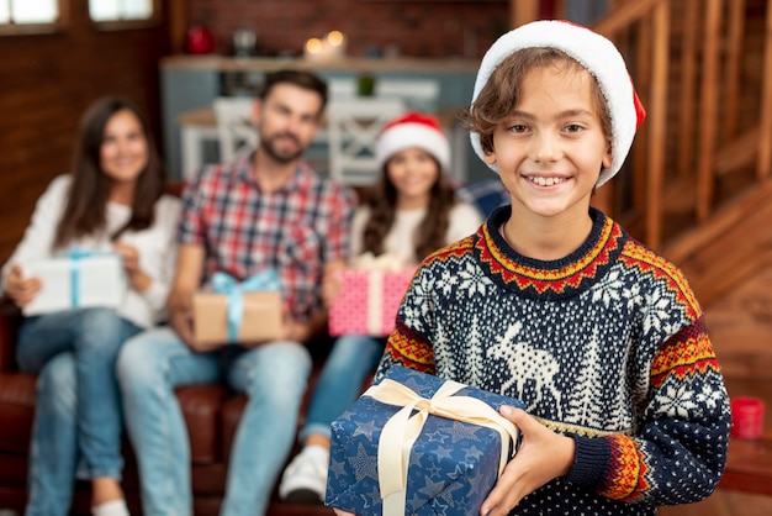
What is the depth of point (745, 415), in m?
2.320
